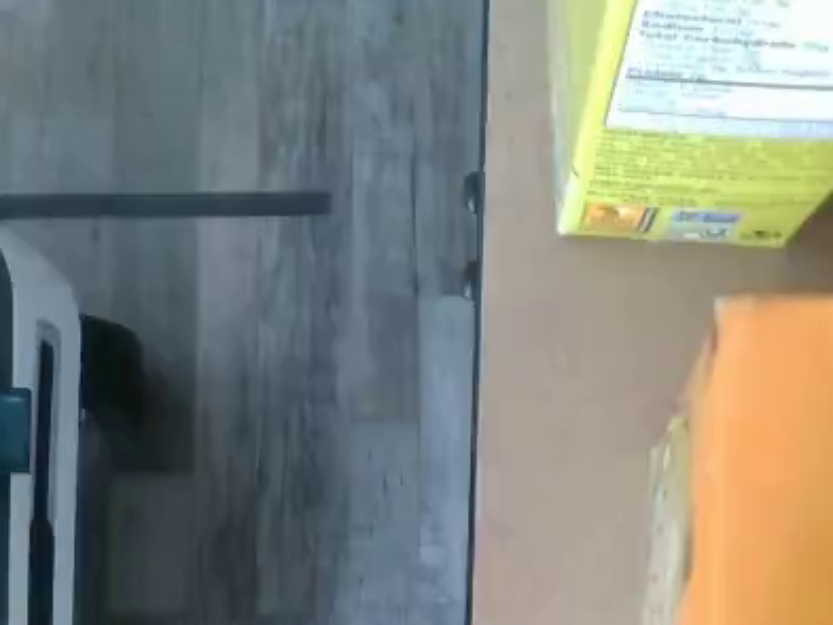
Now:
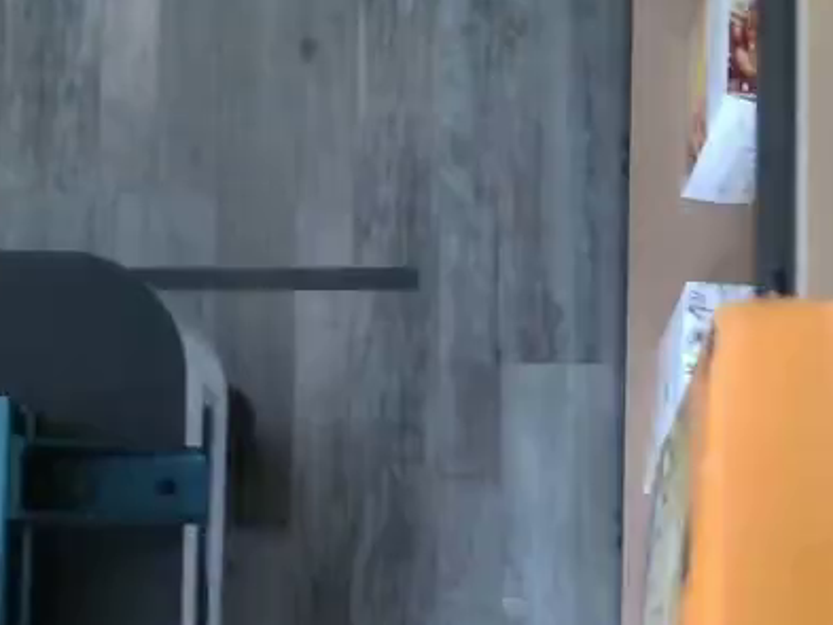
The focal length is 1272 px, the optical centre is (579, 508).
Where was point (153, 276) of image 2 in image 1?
[43, 203]
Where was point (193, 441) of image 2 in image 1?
[23, 382]
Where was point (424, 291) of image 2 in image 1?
[337, 216]
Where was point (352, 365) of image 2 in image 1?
[259, 298]
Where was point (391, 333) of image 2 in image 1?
[300, 263]
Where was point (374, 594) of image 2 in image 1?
[282, 542]
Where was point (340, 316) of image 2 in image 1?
[245, 244]
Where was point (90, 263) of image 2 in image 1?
out of view
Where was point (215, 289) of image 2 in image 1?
[112, 215]
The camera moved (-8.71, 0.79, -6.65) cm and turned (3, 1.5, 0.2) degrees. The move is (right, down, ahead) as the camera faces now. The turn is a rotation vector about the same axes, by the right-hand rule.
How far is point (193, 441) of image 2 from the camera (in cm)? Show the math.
Match in image 1: (23, 382)
Lens distortion: small
Corrected for the turn = (23, 382) rotated by (-3, -1.5, -0.2) degrees = (-15, 450)
Parallax in x = -15 - 193 = -208 px
Pixels from centre = -15 - 579 = -594 px
Depth = (focal length × move right - pixels from centre × move ahead) / parallax = (1272 × (-8.71) - (-594) × (-6.65)) / (-208) = (-11079.12 - 3950.1) / (-208) = -15029.22 / (-208) = 72.3 cm
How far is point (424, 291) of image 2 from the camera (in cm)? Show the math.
Match in image 1: (337, 216)
Lens distortion: small
Corrected for the turn = (337, 216) rotated by (-3, -1.5, -0.2) degrees = (304, 285)
Parallax in x = 304 - 424 = -120 px
Pixels from centre = 304 - 579 = -275 px
Depth = (focal length × move right - pixels from centre × move ahead) / parallax = (1272 × (-8.71) - (-275) × (-6.65)) / (-120) = (-11079.12 - 1828.75) / (-120) = -12907.87 / (-120) = 107.6 cm
